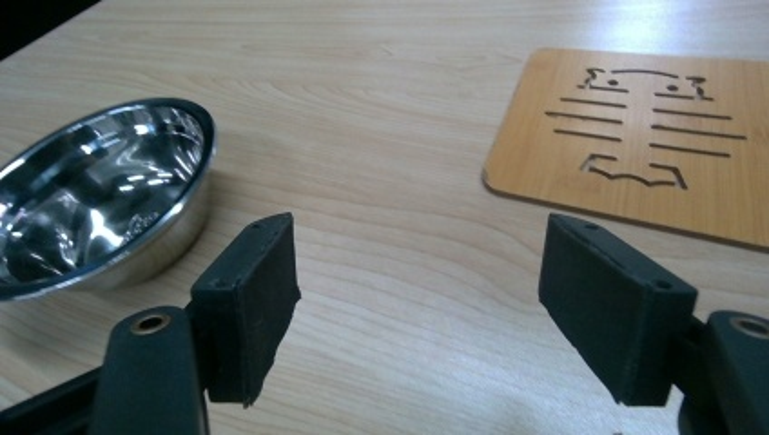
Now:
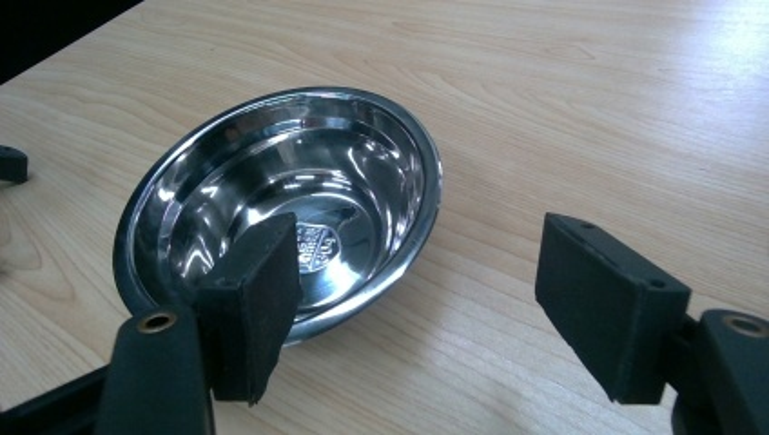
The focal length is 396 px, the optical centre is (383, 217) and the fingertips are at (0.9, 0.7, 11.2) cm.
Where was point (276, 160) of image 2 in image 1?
[110, 167]
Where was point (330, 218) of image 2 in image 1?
[158, 208]
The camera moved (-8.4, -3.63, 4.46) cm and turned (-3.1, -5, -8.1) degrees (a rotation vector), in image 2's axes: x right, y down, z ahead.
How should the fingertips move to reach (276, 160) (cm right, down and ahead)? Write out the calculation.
Same point in image 1: (110, 167)
Lens distortion: small
Corrected for the turn = (110, 167) rotated by (3.1, 5, 8.1) degrees = (166, 114)
Shift in x = 166 - 276 = -110 px
Pixels from centre = 166 - 383 = -217 px
Depth = (focal length × move right - pixels from centre × move ahead) / shift = (396 × (-8.4) - (-217) × 4.46) / (-110) = (-3326.4 - (-967.82)) / (-110) = -2358.58 / (-110) = 21.4 cm
Right of the camera = (x - centre x) × depth / focal length = (276 - 383) × 21.4 / 396 = -5.8 cm
Down from the camera = (y - centre y) × depth / focal length = (160 - 217) × 21.4 / 396 = -3.1 cm
Offset = (right, down, depth) - fingertips = (-5.8, -3.1, 21.4) - (0.9, 0.7, 11.2) = (-6.7, -3.8, 10.2) cm
Between the fingers? no
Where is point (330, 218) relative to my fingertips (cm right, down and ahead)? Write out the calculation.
Same point in image 1: (158, 208)
Lens distortion: small
Corrected for the turn = (158, 208) rotated by (3.1, 5, 8.1) degrees = (205, 159)
Shift in x = 205 - 330 = -125 px
Pixels from centre = 205 - 383 = -178 px
Depth = (focal length × move right - pixels from centre × move ahead) / shift = (396 × (-8.4) - (-178) × 4.46) / (-125) = (-3326.4 - (-793.88)) / (-125) = -2532.52 / (-125) = 20.3 cm
Right of the camera = (x - centre x) × depth / focal length = (330 - 383) × 20.3 / 396 = -2.7 cm
Down from the camera = (y - centre y) × depth / focal length = (218 - 217) × 20.3 / 396 = 0.1 cm
Offset = (right, down, depth) - fingertips = (-2.7, 0.1, 20.3) - (0.9, 0.7, 11.2) = (-3.6, -0.6, 9.1) cm
Between the fingers? no
